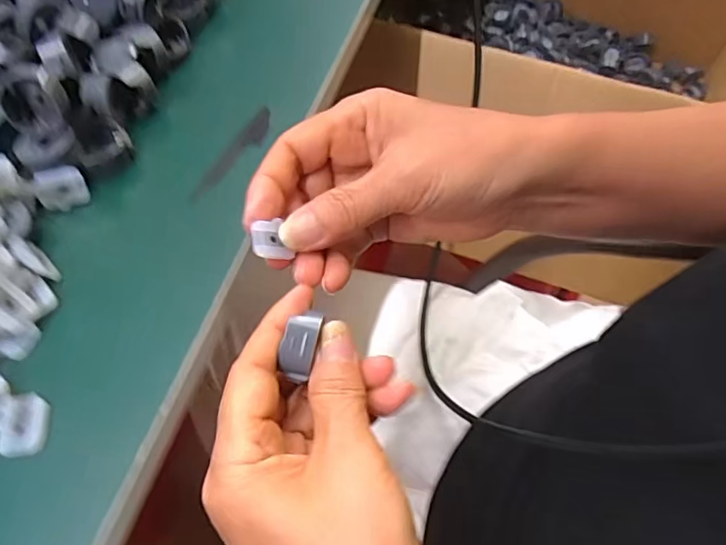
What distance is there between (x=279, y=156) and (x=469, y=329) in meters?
0.258

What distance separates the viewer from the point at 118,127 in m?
0.279

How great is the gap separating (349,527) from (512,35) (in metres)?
0.709

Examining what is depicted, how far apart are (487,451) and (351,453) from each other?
149 millimetres

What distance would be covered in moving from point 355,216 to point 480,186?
0.053 m

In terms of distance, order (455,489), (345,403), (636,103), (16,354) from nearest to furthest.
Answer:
(345,403) < (16,354) < (455,489) < (636,103)

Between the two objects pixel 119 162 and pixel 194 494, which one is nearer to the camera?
pixel 119 162

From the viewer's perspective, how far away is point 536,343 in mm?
406

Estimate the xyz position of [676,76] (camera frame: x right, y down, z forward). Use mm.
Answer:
(419, -261, 744)

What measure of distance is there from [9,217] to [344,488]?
0.635ft

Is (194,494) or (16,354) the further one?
(194,494)

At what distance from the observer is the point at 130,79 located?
28.1 centimetres

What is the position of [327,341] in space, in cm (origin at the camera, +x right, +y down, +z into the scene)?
(-1.4, 2.8, 21.8)

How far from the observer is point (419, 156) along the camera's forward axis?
0.736ft

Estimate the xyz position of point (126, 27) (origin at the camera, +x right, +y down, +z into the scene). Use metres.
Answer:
(-0.128, -0.133, 0.297)

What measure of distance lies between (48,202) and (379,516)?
0.687 feet

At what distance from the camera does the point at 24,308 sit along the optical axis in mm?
225

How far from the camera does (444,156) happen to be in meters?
0.224

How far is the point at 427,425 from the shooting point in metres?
0.384

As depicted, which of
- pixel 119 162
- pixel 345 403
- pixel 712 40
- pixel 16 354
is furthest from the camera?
pixel 712 40

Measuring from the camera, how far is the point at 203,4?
0.349m

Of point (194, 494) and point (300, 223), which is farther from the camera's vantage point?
point (194, 494)

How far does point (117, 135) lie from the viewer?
279 mm
